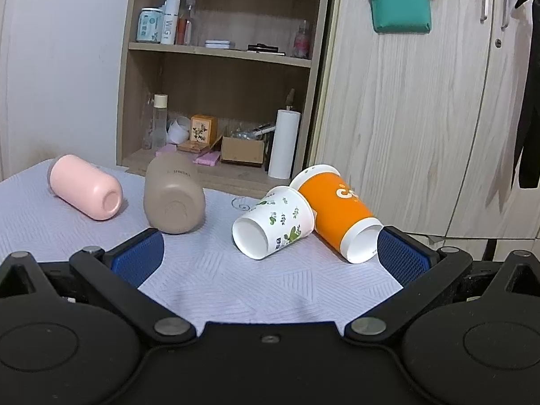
> At what distance from the camera does the cloth at (205, 279) appear? Answer in metres.
About 0.308 meters.
> Grasp planning: width of the beige cup at (175, 201)? Answer in metres.
About 0.070 meters.
> For the log: distance between the cloth at (205, 279) and the beige cup at (175, 201)? Answer in metres.
About 0.098 meters.
> Camera-to-beige cup at (175, 201) range? Answer in metres.
About 0.361 meters.
